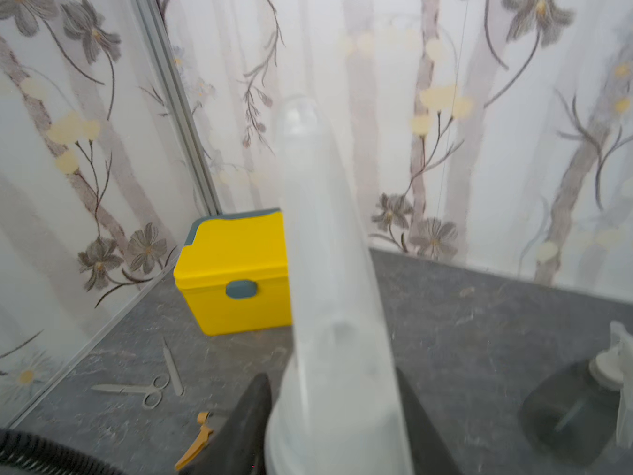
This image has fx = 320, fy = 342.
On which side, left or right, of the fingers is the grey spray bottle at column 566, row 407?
right
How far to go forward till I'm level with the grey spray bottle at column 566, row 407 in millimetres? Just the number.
178
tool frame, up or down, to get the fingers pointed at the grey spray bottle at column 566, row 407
down
